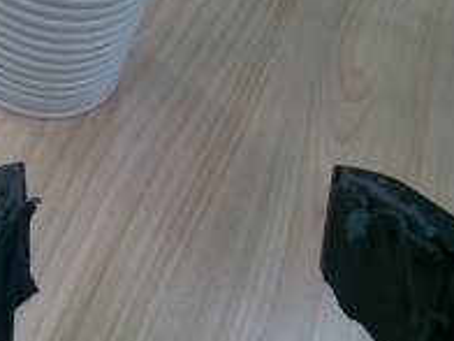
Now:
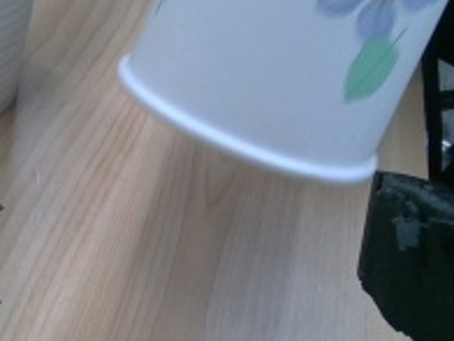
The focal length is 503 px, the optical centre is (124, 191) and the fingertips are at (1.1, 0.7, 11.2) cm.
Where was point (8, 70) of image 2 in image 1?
[112, 64]
